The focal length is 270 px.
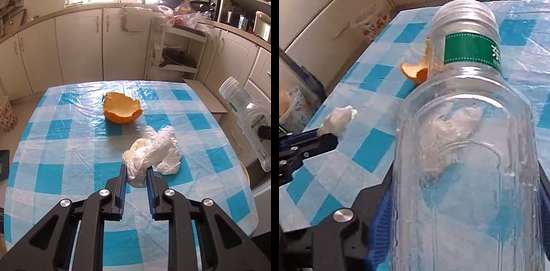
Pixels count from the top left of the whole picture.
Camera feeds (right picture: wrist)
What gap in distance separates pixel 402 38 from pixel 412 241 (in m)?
0.453

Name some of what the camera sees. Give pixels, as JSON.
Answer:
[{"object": "empty clear plastic bottle", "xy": [466, 189]}]

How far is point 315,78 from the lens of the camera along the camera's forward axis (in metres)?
1.204

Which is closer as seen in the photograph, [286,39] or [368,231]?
[368,231]

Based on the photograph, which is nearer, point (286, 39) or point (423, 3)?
point (286, 39)

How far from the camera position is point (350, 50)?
150.0cm

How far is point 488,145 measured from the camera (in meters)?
0.090

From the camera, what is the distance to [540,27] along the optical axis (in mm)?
298

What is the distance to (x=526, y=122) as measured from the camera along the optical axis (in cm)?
9.7

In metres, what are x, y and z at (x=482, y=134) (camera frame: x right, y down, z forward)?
(0.024, 0.000, 0.092)

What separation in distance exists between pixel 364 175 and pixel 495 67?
25.0 cm

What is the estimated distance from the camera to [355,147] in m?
0.374

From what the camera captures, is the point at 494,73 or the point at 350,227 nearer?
the point at 350,227

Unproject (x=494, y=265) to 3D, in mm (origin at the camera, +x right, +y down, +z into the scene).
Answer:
(24, 43, 75)

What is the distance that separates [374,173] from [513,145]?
25.1 cm

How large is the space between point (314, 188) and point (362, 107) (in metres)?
0.149

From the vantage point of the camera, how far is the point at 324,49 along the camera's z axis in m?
1.377

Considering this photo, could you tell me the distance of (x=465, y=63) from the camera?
0.382 ft
